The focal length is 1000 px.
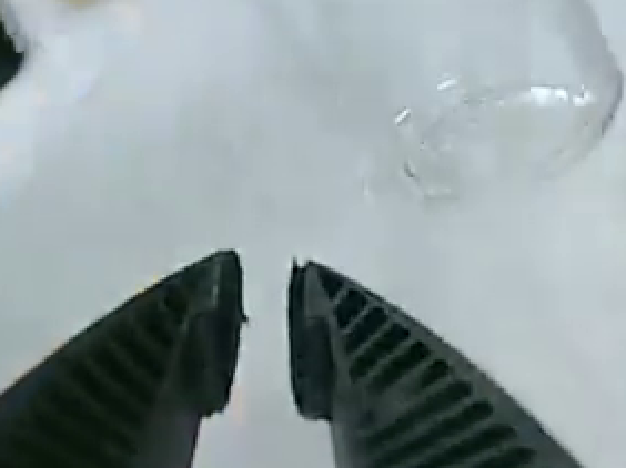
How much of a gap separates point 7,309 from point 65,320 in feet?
0.078

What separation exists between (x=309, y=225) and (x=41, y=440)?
202 mm

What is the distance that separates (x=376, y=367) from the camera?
0.113 m

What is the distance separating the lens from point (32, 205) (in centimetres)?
35.1

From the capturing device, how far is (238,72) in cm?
36.2

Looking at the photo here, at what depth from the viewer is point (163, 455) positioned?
107mm

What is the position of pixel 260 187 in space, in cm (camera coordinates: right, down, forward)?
(-1.6, -1.5, 31.4)

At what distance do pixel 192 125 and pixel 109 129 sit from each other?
0.118 feet

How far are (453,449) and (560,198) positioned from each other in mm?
185

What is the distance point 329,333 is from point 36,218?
245 millimetres

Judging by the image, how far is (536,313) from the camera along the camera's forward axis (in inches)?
9.93

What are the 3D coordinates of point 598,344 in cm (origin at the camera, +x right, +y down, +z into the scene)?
(6.8, 2.6, 24.2)

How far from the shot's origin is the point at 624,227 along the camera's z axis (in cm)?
26.2

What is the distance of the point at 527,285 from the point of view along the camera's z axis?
0.847 ft

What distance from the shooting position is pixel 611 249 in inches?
10.18

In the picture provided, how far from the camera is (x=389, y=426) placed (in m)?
0.103

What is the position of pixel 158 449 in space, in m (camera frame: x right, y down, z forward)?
(-0.016, 0.022, 0.105)

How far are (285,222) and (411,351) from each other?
0.188 meters
